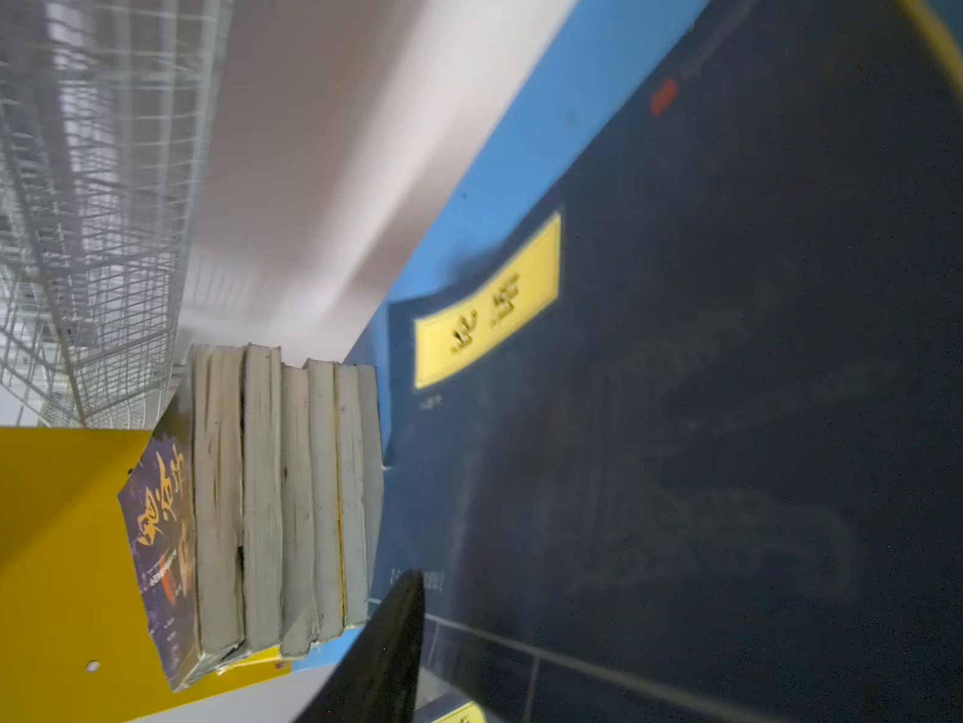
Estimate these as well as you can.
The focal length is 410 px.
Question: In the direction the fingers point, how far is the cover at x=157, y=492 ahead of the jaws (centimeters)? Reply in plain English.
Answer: The cover at x=157, y=492 lies ahead of the gripper tips, along the gripper axis, by 16.2 cm.

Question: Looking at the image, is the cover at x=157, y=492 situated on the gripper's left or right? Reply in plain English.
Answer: Aligning the TCP with the cover at x=157, y=492 requires a shift to the left.

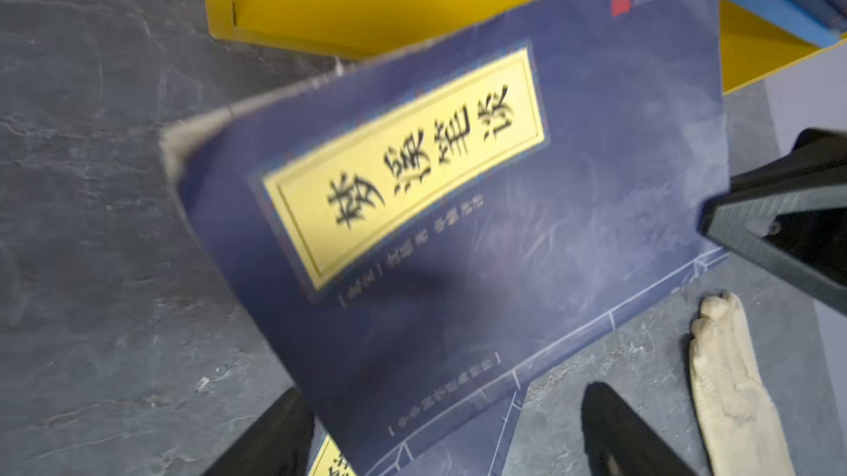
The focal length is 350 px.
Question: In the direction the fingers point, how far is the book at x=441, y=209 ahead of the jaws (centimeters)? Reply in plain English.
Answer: The book at x=441, y=209 lies ahead of the gripper tips, along the gripper axis, by 3.6 cm.

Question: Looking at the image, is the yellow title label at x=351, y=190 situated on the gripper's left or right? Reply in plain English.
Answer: Aligning the TCP with the yellow title label at x=351, y=190 requires a shift to the left.

